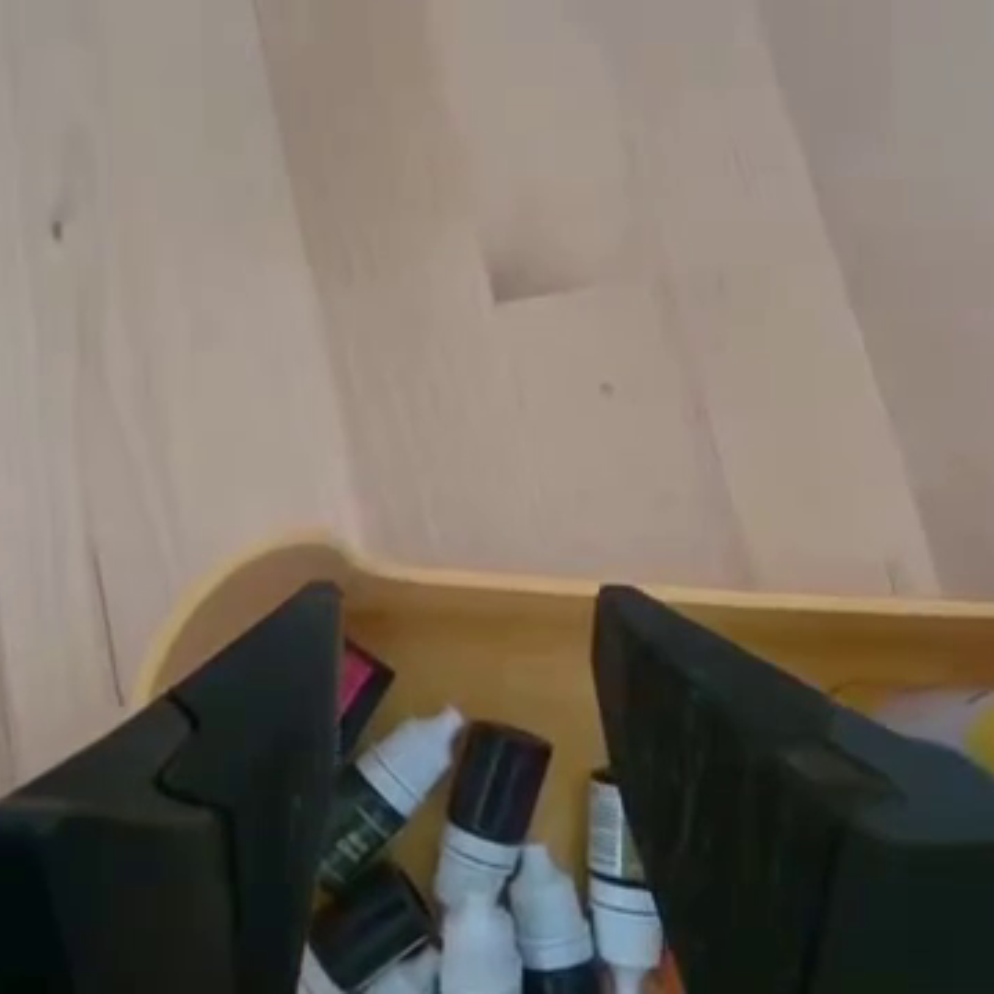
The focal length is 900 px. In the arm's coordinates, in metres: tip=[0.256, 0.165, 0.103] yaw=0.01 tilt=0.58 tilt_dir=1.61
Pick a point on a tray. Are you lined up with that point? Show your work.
Tray: pixel (445, 597)
Spot straight below the gripper: (429, 673)
Gap right in the image ≈ 0.002 m
Gap up in the image ≈ 0.015 m
Image right, in the arm's axes = (cos(yaw), sin(yaw)) = (cos(0.01), sin(0.01)) = (1.000, 0.010)
Image up, in the arm's axes = (-sin(yaw), cos(yaw)) = (-0.010, 1.000)
Move = gap right × image right + gap up × image up = 0.002 × (1.000, 0.010) + 0.015 × (-0.010, 1.000) = (0.002, 0.015) m
Goal = tip + move = (0.256, 0.165) + (0.002, 0.015) = (0.258, 0.180) m
Length of the move = √(0.002² + 0.015²) = 0.015 m
Lined up (within 0.02 m)? 0.015 < 0.02, so yes
